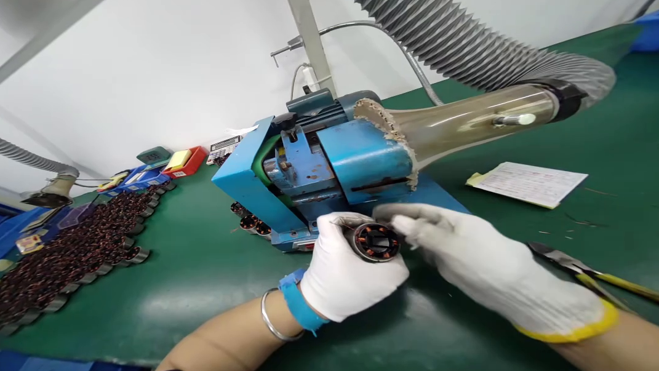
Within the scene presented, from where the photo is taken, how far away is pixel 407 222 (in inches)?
7.76

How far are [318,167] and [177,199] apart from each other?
63.4 centimetres

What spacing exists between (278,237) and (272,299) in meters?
0.118

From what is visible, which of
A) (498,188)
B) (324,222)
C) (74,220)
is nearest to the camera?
(324,222)

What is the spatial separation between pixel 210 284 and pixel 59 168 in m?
1.153

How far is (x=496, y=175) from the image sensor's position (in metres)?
0.410

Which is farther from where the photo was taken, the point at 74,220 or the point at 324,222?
the point at 74,220

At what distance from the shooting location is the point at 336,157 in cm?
23.0

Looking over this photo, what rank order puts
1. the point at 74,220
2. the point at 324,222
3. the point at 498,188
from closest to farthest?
1. the point at 324,222
2. the point at 498,188
3. the point at 74,220

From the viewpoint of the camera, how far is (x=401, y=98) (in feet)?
2.393

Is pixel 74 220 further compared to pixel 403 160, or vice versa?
pixel 74 220

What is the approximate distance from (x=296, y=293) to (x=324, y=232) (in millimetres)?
94

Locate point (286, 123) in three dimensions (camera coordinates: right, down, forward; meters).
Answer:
(-0.065, -0.127, 0.290)

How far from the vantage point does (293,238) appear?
316mm

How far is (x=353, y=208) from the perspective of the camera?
29.4 cm

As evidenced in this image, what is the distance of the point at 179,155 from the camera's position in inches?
27.98

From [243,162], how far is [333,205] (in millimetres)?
145

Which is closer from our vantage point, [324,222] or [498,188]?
[324,222]

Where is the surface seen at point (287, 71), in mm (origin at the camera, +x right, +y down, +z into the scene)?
(-134, -500, 606)

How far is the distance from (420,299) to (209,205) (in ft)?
1.796

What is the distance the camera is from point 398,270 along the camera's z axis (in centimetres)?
20.9

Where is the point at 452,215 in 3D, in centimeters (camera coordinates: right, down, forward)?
(10.8, 3.7, 22.7)

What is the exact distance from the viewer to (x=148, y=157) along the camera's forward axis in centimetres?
72.7
